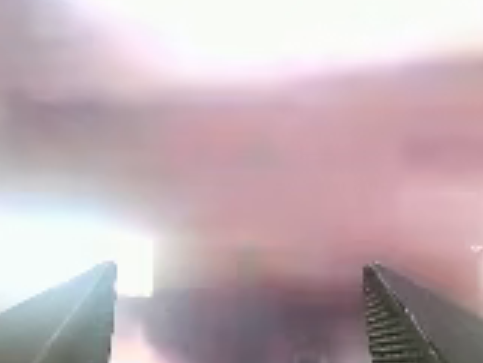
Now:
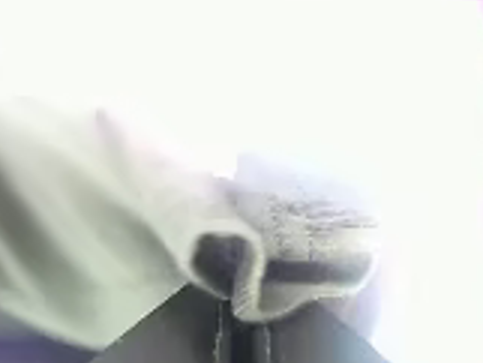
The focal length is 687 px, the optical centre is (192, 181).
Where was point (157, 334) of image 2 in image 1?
on the gripper
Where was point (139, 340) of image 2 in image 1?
on the gripper
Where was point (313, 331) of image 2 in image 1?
on the gripper
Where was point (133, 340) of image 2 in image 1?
on the gripper
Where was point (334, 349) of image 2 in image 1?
on the gripper
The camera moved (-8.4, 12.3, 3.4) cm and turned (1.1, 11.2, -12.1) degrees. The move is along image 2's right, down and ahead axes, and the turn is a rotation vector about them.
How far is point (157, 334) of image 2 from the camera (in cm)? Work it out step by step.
Match in image 1: it moves with the camera, so can't triangulate
Estimated depth ≈ 11.9 cm
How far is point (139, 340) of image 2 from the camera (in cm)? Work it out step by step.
Match in image 1: it moves with the camera, so can't triangulate
Estimated depth ≈ 11.6 cm
